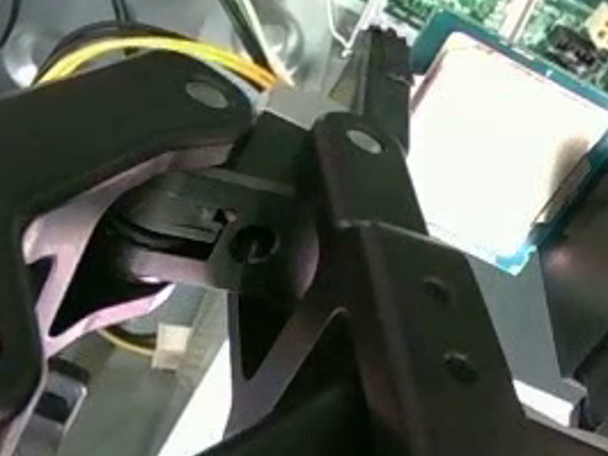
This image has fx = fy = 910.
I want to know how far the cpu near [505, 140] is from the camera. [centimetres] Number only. 14.6
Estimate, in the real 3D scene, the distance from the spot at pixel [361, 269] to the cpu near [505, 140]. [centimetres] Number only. 6.7
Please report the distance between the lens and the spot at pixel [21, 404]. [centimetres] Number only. 6.8
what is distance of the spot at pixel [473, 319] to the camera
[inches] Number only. 3.4
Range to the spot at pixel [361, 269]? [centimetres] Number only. 8.8
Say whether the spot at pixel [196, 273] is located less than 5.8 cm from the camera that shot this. No.
